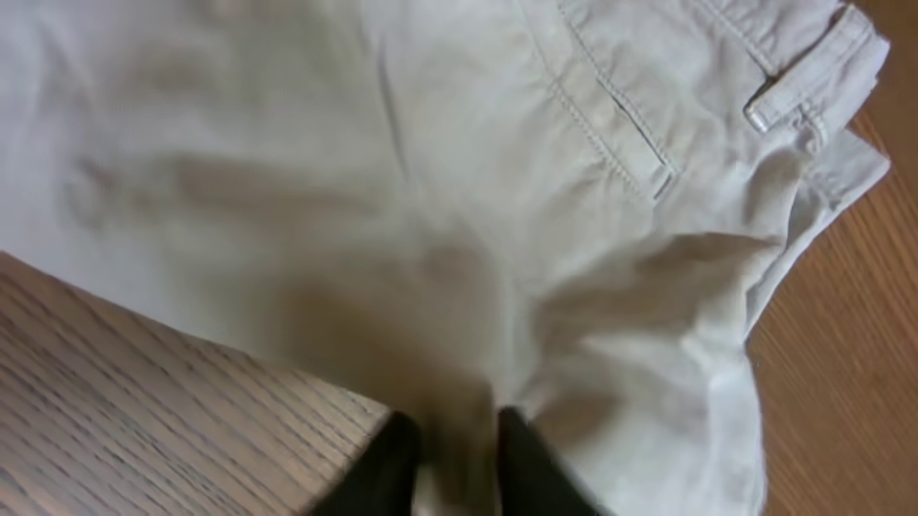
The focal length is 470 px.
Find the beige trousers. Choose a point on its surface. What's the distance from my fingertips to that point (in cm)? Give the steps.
Where the fingertips would meet: at (456, 424), depth ≈ 9.5 cm
Beige trousers: at (429, 171), depth ≈ 18.0 cm
Forward = object depth - fingertip depth = 18.0 - 9.5 = 8.5 cm
Right of the fingertips ≈ -1.1 cm
Down from the fingertips ≈ -6.8 cm
Straight-line distance = √(forward² + right² + down²) = √(8.5² + (-1.1)² + (-6.8)²) = 10.9 cm
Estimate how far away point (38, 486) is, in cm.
16.1
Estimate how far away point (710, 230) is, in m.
0.211
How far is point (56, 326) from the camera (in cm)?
15.9
